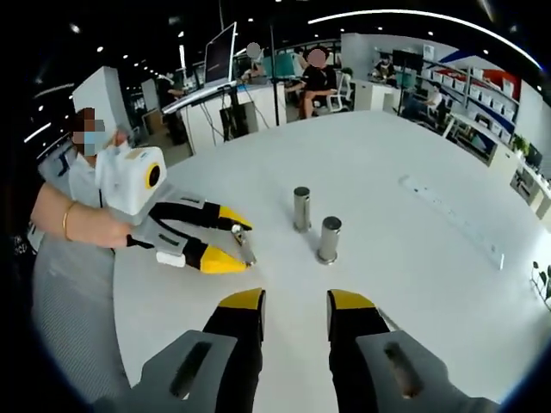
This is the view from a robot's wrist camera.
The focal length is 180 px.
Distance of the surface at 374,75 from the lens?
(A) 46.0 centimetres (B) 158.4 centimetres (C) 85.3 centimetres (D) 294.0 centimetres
(D)
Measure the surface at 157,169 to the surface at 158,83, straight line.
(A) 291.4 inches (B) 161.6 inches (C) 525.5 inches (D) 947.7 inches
(B)
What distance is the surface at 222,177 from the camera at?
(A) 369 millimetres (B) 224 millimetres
(A)
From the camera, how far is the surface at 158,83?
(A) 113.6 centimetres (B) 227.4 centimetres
(B)
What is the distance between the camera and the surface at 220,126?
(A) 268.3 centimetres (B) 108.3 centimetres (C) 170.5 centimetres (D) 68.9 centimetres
(C)
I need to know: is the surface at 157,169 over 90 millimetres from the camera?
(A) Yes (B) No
(A)
